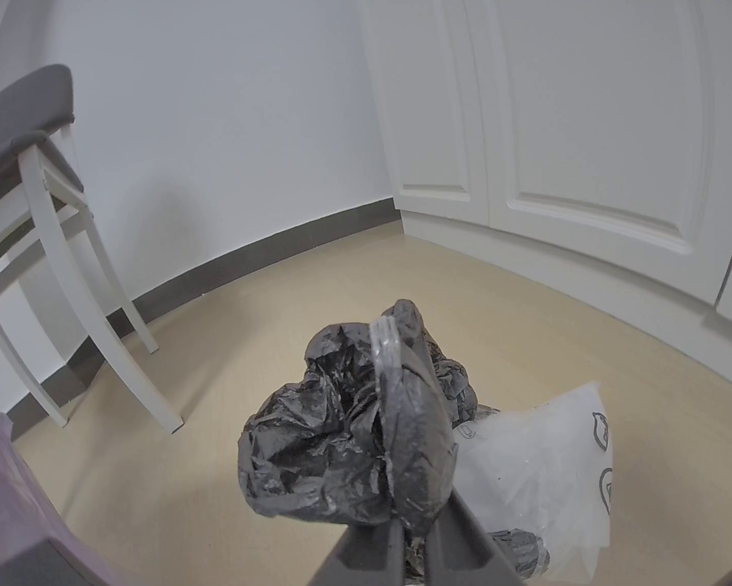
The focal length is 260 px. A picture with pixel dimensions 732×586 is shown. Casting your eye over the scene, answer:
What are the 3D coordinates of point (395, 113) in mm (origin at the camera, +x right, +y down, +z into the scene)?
(60, -463, 624)

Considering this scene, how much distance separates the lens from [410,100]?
550 millimetres

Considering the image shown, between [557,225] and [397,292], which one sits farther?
[397,292]

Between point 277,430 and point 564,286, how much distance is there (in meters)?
0.48

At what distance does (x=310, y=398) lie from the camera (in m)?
0.07

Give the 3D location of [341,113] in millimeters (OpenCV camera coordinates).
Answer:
(-100, -615, 845)

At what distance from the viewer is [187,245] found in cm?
79.8

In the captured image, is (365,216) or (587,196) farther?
(365,216)

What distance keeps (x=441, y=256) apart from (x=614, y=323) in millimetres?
411

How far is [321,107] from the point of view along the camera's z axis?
0.81m

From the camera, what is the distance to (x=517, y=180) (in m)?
0.38

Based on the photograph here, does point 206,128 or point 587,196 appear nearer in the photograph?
point 587,196

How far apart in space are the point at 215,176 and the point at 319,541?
3.067ft

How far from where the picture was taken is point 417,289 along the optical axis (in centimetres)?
51.2

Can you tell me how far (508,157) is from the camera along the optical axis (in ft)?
1.25

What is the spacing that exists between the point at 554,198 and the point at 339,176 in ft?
2.44

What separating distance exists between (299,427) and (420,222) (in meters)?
0.74

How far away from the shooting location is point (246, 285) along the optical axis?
80.4 cm

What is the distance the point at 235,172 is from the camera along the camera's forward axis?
0.79 m

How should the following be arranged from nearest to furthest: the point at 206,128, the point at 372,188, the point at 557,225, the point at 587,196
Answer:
the point at 587,196 < the point at 557,225 < the point at 206,128 < the point at 372,188

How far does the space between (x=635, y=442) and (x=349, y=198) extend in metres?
1.00

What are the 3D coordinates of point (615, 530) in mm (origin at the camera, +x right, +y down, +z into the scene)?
(185, 176, 93)

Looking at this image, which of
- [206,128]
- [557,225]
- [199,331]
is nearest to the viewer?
[557,225]
